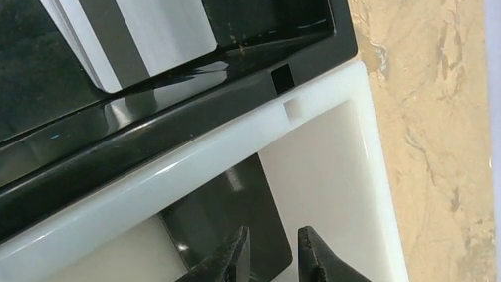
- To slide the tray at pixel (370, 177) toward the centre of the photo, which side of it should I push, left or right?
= right
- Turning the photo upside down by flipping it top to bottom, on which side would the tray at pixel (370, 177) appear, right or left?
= right
